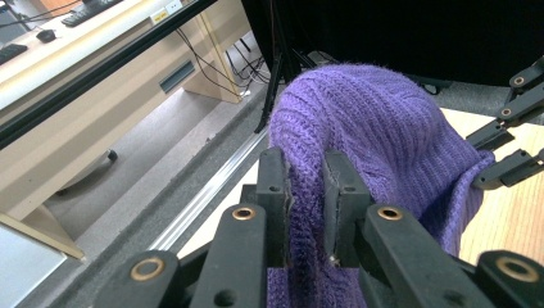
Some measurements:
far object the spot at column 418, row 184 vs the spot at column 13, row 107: spot at column 13, row 107
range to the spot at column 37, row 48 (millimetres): 1063
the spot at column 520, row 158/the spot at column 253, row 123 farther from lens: spot at column 253, row 123
